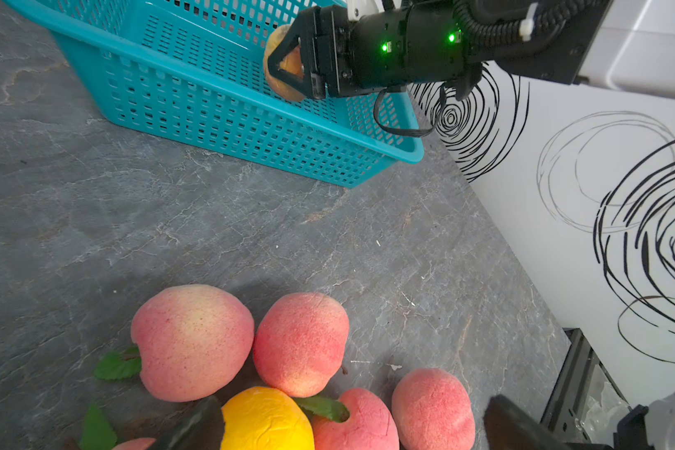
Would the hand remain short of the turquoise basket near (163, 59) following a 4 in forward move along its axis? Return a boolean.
True
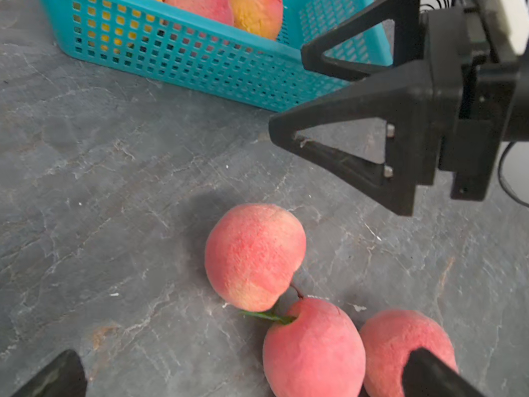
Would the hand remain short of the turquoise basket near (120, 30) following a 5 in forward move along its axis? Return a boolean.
True
